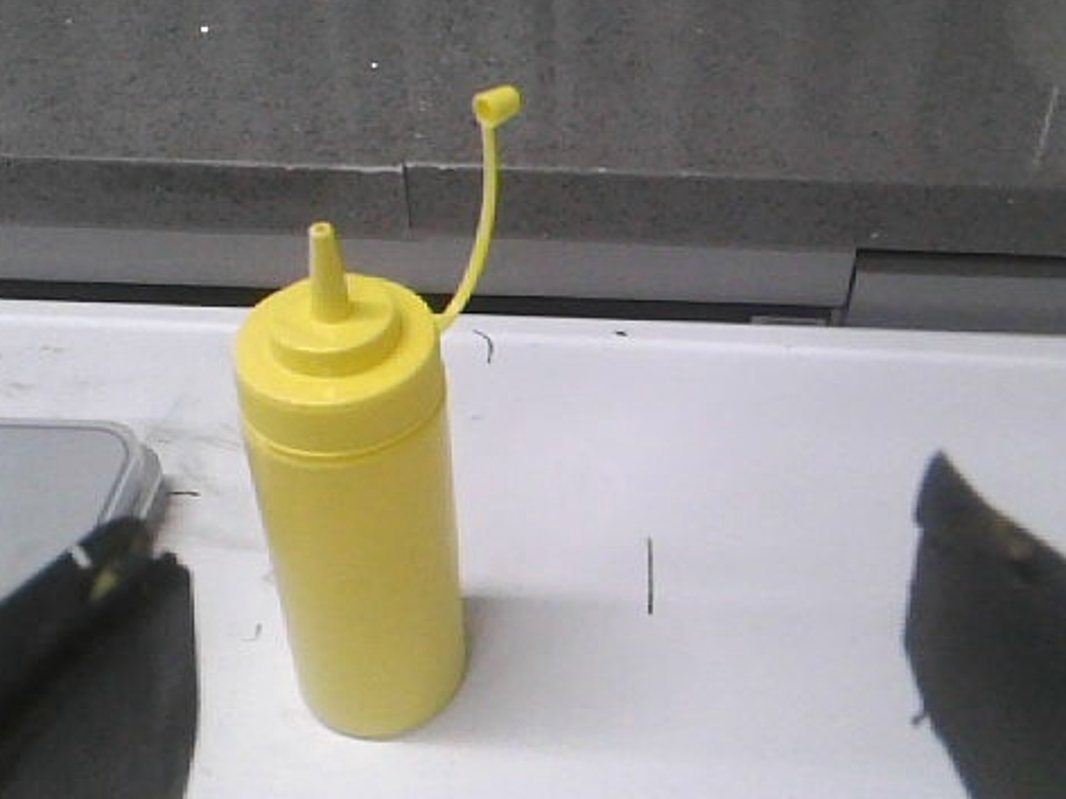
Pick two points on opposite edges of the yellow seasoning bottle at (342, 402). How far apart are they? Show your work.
Physical span ≈ 6.0 cm
Opposite edges: (238, 392), (445, 412)
Apparent span = √((445 - 238)² + (412 - 392)²) = 208 px
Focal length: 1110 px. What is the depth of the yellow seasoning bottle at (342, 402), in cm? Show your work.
Depth = focal length · physical span / apparent span = 1110 · 6.0 / 208 = 32.0 cm
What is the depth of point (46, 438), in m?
0.467
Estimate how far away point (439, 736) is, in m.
0.397
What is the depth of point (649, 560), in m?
0.460
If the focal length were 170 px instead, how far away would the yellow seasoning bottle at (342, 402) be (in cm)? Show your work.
Depth = focal length · physical span / apparent span = 170 · 6.0 / 208 = 4.9 cm
